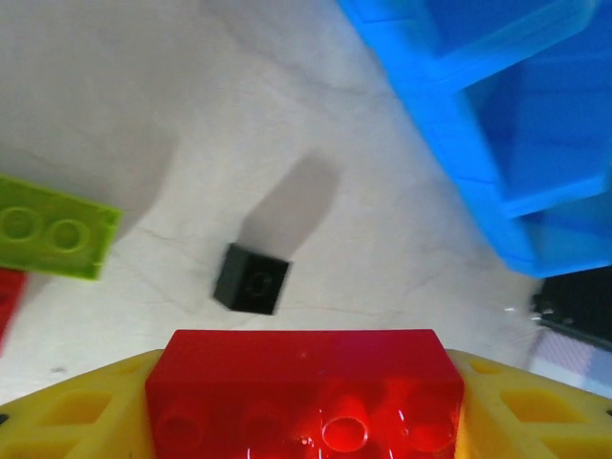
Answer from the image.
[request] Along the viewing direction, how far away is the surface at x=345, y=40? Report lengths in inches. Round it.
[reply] Looking through the camera, the surface at x=345, y=40 is about 9 in away.
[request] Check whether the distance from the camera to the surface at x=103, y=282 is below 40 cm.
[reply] Yes
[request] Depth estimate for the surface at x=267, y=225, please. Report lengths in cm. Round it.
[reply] Measured from the camera, the surface at x=267, y=225 is 22 cm away.
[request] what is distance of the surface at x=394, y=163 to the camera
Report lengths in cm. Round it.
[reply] The surface at x=394, y=163 sits 29 cm from the camera.
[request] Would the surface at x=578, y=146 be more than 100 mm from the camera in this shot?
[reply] Yes
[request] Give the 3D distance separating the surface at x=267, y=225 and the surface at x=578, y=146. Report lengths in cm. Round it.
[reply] The surface at x=267, y=225 and the surface at x=578, y=146 are 25 cm apart.
